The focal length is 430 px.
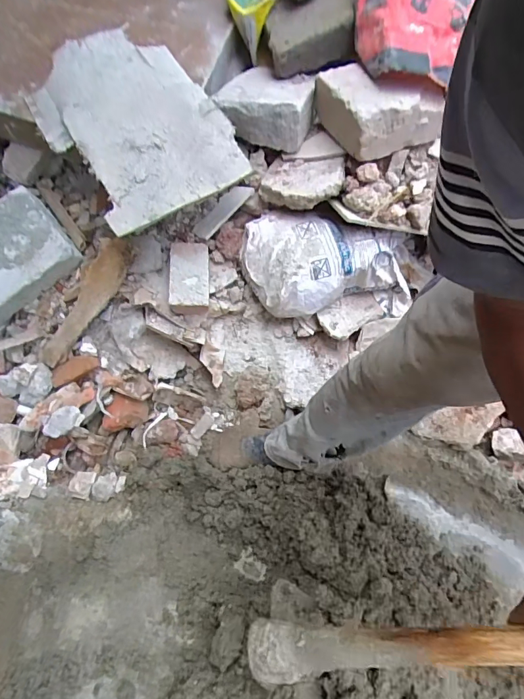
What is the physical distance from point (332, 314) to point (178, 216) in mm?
422

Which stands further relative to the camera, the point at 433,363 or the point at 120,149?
the point at 120,149

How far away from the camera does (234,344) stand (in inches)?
39.83

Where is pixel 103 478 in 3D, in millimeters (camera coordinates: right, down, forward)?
(-333, 271, 910)

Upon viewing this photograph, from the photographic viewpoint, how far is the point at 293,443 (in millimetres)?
902

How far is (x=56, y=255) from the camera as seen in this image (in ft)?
3.013

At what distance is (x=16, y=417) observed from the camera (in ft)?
3.019

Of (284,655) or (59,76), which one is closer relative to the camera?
(284,655)

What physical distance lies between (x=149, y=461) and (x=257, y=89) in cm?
81.3

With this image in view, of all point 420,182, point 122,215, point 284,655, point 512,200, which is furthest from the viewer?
point 420,182

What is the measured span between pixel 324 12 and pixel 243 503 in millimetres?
1038

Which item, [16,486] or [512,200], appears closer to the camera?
[512,200]

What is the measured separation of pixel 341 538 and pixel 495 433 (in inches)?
18.54

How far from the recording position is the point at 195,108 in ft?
2.943

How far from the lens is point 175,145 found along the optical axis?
2.833 ft

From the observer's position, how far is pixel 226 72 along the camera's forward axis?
1.003m

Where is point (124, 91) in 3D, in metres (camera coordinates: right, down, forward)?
(-0.273, -0.513, 0.865)

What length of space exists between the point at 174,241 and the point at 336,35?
54.6 cm

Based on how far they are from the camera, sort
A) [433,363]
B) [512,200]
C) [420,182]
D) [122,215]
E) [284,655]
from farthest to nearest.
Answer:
[420,182]
[122,215]
[433,363]
[284,655]
[512,200]

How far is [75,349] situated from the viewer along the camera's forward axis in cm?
95.5

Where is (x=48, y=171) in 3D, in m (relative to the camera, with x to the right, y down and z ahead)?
(-0.494, -0.412, 1.006)

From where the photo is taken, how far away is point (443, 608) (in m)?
0.767

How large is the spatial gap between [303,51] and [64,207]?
0.621 meters
